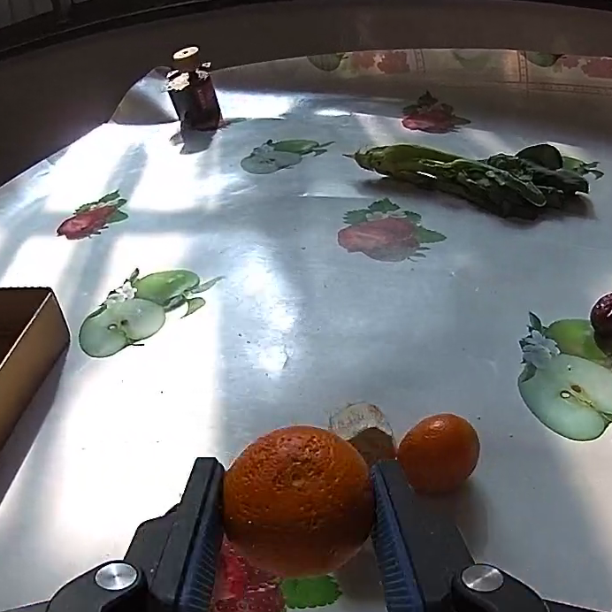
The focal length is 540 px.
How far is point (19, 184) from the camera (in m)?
0.53
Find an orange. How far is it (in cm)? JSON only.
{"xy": [297, 497], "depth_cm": 10.3}
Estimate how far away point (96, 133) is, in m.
0.63
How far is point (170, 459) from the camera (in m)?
0.24
